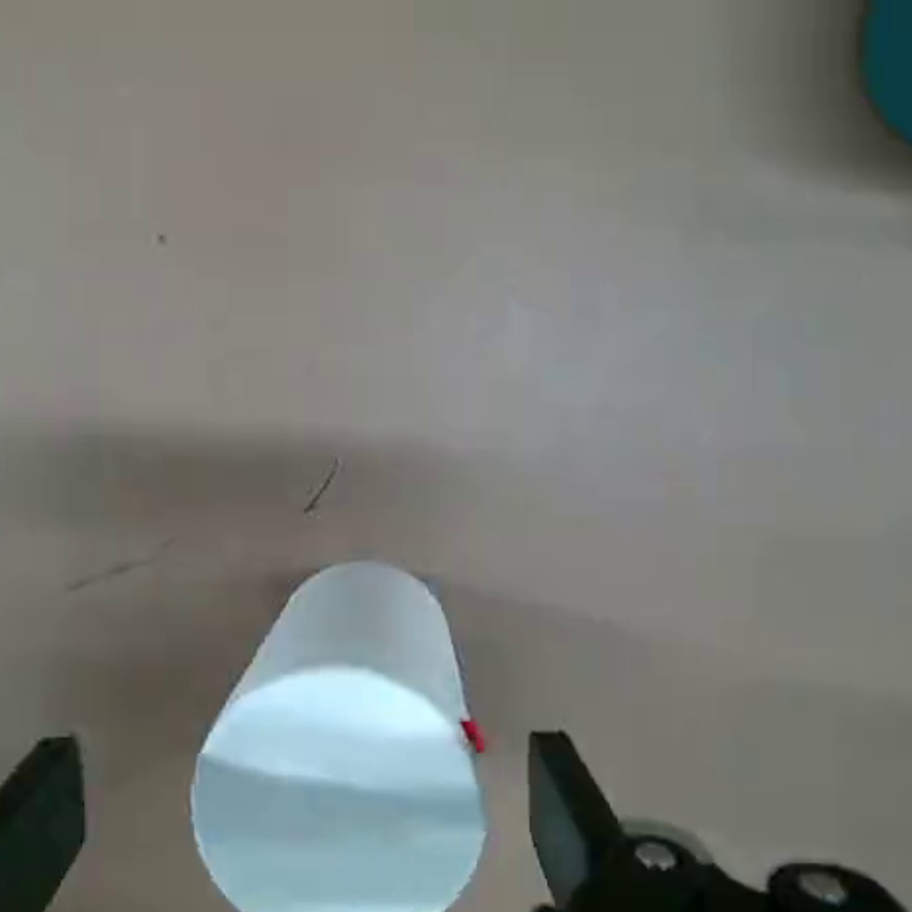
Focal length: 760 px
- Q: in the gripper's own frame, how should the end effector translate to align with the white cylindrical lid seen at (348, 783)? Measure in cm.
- Right 0.8 cm, then down 0.2 cm.
